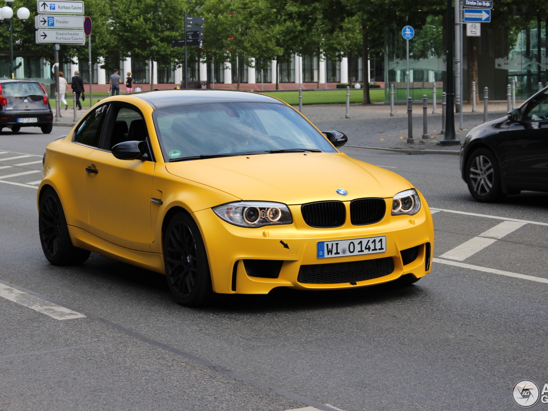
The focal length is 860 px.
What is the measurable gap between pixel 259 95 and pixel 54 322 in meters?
2.79

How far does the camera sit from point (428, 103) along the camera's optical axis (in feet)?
126

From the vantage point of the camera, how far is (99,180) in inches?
266

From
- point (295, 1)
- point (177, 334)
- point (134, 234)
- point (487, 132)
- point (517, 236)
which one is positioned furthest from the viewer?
point (295, 1)

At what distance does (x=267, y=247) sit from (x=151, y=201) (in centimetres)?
110

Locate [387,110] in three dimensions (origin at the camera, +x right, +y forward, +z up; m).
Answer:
(4.73, 35.90, 3.95)

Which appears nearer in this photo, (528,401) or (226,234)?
(528,401)

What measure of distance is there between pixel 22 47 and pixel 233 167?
65.6 m

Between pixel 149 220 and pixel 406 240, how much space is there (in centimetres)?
179

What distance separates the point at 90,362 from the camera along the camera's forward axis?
4.59m

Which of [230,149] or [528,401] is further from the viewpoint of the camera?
[230,149]

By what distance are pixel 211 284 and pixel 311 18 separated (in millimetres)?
32942

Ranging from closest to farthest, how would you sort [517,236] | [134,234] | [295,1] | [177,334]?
1. [177,334]
2. [134,234]
3. [517,236]
4. [295,1]

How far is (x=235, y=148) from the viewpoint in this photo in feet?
20.7

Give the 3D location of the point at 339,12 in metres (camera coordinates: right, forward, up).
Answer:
(2.71, 35.65, 7.96)

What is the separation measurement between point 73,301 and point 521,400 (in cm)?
333

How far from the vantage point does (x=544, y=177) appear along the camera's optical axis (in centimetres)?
1029

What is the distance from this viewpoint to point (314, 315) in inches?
218

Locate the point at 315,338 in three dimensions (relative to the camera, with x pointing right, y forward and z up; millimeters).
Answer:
(243, 4996, -770)

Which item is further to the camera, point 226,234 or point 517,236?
point 517,236

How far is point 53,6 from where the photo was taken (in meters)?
37.6

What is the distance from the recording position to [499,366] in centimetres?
445

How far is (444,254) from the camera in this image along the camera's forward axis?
25.4 ft
